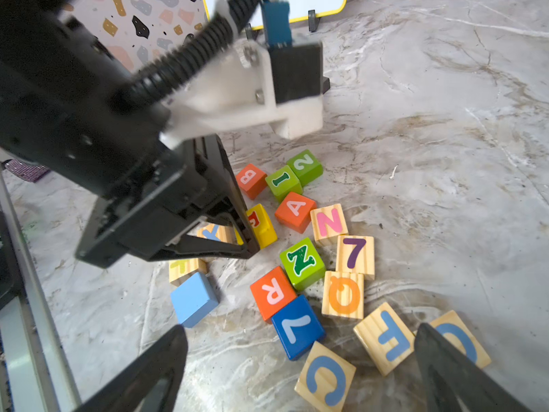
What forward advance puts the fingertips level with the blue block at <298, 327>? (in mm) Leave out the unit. 47
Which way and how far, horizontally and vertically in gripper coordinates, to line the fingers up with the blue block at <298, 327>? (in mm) 3 to the left; 57 down
